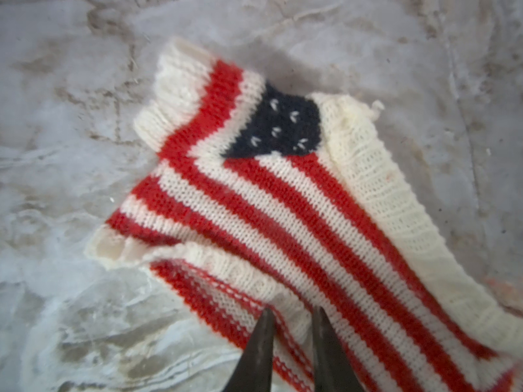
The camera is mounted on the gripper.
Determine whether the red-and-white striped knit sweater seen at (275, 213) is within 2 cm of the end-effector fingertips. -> No
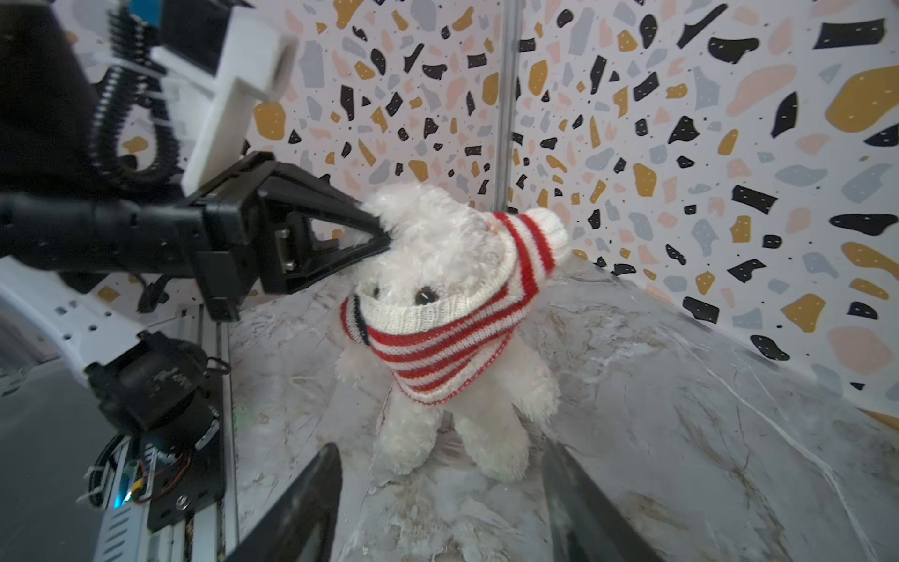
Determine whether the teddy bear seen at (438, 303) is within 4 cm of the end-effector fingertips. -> No
